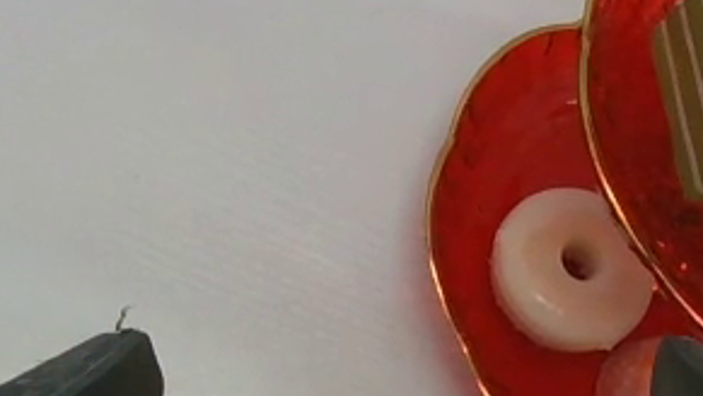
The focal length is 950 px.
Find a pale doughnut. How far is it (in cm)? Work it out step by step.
Pixel: (571, 286)
Edges: (521, 204), (609, 345)
Size in pixels = √((609 - 521)² + (345 - 204)²) = 166 px
Physical size ≈ 6.7 cm
Distance from the camera = focal length · physical size / size in pixels = 950 · 6.7 / 166 = 38.3 cm
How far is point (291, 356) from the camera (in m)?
0.370
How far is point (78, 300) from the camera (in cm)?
35.7
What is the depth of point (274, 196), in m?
0.393
